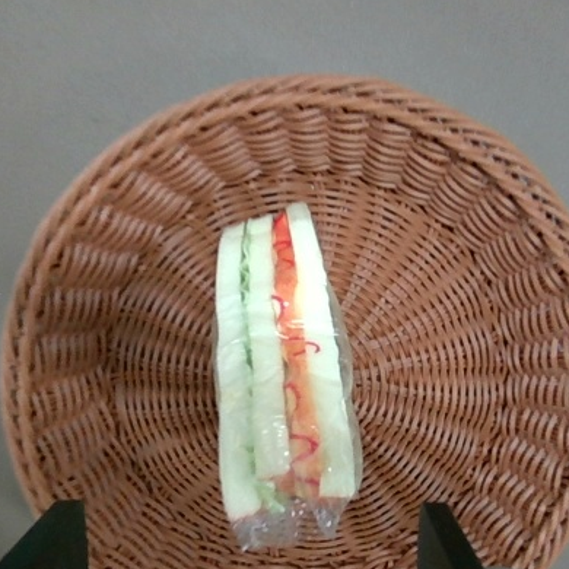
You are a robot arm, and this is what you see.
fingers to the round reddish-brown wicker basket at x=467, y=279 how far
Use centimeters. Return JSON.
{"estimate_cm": 19.0}
